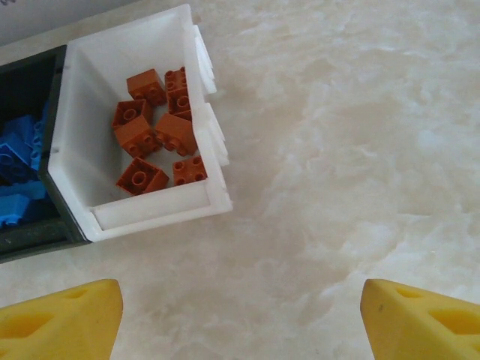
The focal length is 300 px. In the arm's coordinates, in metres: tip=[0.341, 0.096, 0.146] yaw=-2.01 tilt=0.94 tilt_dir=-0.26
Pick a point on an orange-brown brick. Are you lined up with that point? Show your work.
Orange-brown brick: at (189, 170)
Going straight down, the gripper lands at: (286, 314)
Error right in the picture: about -0.071 m
Error up in the picture: about 0.113 m
Picture right, in the arm's axes = (cos(yaw), sin(yaw)) = (cos(-2.01), sin(-2.01)) = (-0.425, -0.905)
Picture up, in the arm's axes = (-sin(yaw), cos(yaw)) = (0.905, -0.425)
Move = error right * picture right + error up * picture up = -0.071 * (-0.425, -0.905) + 0.113 * (0.905, -0.425) = (0.132, 0.016) m
New position = tip + move = (0.341, 0.096) + (0.132, 0.016) = (0.473, 0.112) m
Distance to move = sqrt(0.132^2 + 0.016^2) = 0.133 m
Lined up (within 0.02 m)? 0.133 >= 0.02, so no
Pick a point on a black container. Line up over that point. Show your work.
Black container: at (31, 80)
Going straight down, the gripper lands at: (286, 314)
Error right in the picture: about -0.228 m
Error up in the picture: about 0.212 m
Picture right, in the arm's axes = (cos(yaw), sin(yaw)) = (cos(-2.01), sin(-2.01)) = (-0.425, -0.905)
Picture up, in the arm's axes = (-sin(yaw), cos(yaw)) = (0.905, -0.425)
Move = error right * picture right + error up * picture up = -0.228 * (-0.425, -0.905) + 0.212 * (0.905, -0.425) = (0.289, 0.116) m
New position = tip + move = (0.341, 0.096) + (0.289, 0.116) = (0.630, 0.212) m
Distance to move = sqrt(0.289^2 + 0.116^2) = 0.311 m
Already lined up (within 0.02 m)? 0.311 >= 0.02, so no
